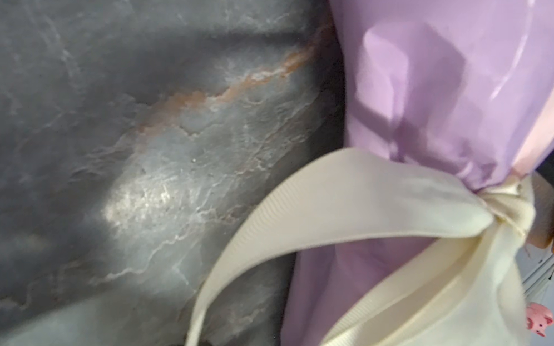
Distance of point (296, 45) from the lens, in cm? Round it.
13 cm
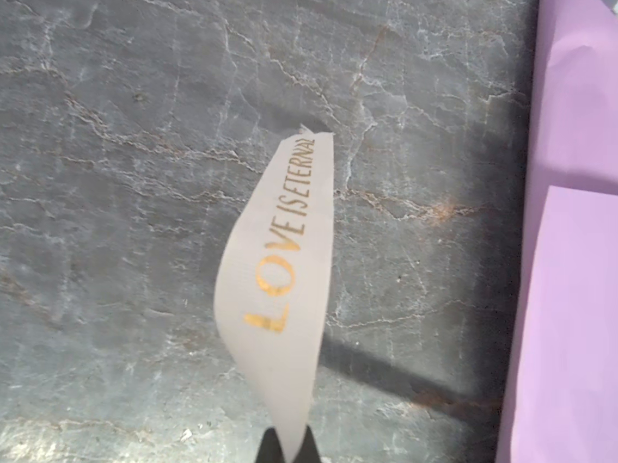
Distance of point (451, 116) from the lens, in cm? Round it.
23 cm
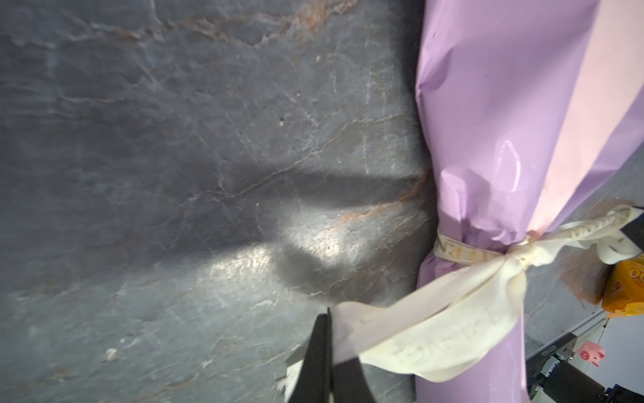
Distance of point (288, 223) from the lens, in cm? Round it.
13 cm
